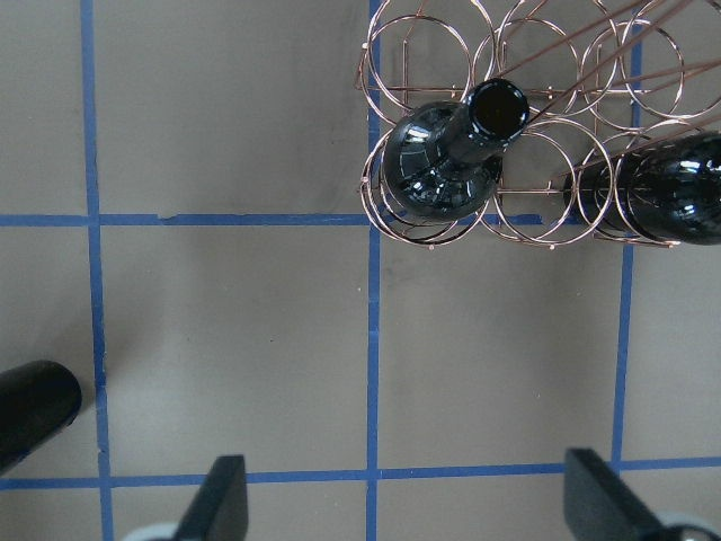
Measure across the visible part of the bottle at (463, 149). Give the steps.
True span: about 6.3 cm
Edges: (402, 119), (501, 168)
Span in the image = sqrt((501 - 402)^2 + (168 - 119)^2) = 110 px
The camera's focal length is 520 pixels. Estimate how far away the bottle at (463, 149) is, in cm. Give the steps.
Distance from the camera = focal length * true span / span in the image = 520 * 6.3 / 110 = 29.8 cm
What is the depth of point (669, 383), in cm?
49.8
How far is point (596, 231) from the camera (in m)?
0.45
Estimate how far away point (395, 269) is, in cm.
47.0
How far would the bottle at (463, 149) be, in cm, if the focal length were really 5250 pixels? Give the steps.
Distance from the camera = focal length * true span / span in the image = 5250 * 6.3 / 110 = 300.7 cm
